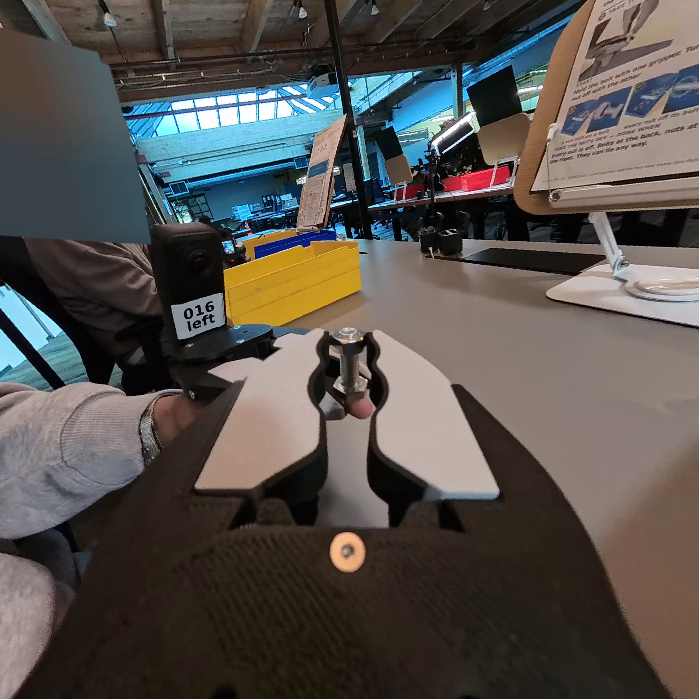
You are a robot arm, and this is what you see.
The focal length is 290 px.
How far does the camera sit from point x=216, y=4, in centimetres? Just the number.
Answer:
387.7
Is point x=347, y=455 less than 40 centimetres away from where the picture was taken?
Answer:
yes
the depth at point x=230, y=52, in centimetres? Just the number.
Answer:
481.5
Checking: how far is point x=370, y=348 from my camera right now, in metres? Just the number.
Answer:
0.120
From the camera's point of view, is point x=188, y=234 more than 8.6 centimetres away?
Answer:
yes
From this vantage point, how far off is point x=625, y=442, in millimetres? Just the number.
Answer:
213
